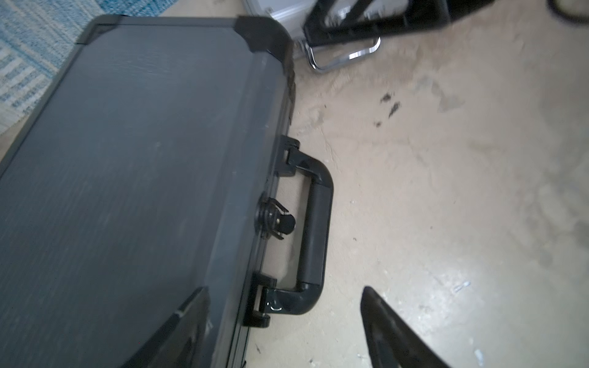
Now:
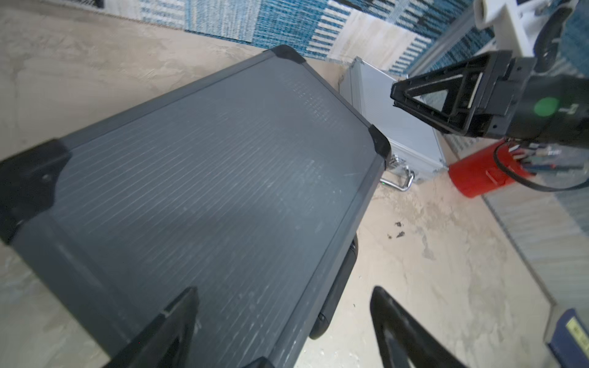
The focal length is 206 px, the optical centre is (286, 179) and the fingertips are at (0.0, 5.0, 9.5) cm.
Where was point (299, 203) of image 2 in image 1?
[150, 220]
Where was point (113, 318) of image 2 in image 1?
out of view
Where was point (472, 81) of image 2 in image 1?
out of view
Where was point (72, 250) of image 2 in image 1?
out of view
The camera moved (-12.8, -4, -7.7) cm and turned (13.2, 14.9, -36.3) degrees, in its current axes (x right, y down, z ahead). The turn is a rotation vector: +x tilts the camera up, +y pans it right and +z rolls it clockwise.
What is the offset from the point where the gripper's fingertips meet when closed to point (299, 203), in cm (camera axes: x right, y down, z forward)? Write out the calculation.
Match in image 1: (150, 220)
Lens distortion: small
Without the rotation = (150, 220) rotated by (-13.2, -14.9, 36.3) degrees = (38, 149)
Parallax in x = 38 - 299 = -261 px
Pixels from centre = 38 - 286 = -248 px
Depth = (focal length * move right - pixels from centre * move ahead) / parallax = (206 * (-12.8) - (-248) * (-7.7)) / (-261) = (-2636.8 - 1909.6) / (-261) = -4546.4 / (-261) = 17.4 cm
Right of the camera = (x - centre x) * depth / focal length = (299 - 286) * 17.4 / 206 = 1.1 cm
Down from the camera = (y - centre y) * depth / focal length = (203 - 179) * 17.4 / 206 = 2.0 cm
From the fingertips = (right, down, depth) - fingertips = (1.1, 2.0, 17.4) - (0.0, 5.0, 9.5) = (1.1, -3.0, 7.9) cm
Is that point where the fingertips would close? no
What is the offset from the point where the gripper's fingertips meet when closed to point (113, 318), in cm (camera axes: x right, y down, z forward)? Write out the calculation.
Match in image 1: out of view, so can't triangulate
Estimated depth: about 10.5 cm
Right of the camera: about -8.8 cm
Down from the camera: about 6.7 cm
From the fingertips = (right, down, depth) - fingertips = (-8.8, 6.7, 10.5) - (0.0, 5.0, 9.5) = (-8.8, 1.7, 1.0) cm
Is that point where the fingertips would close? no
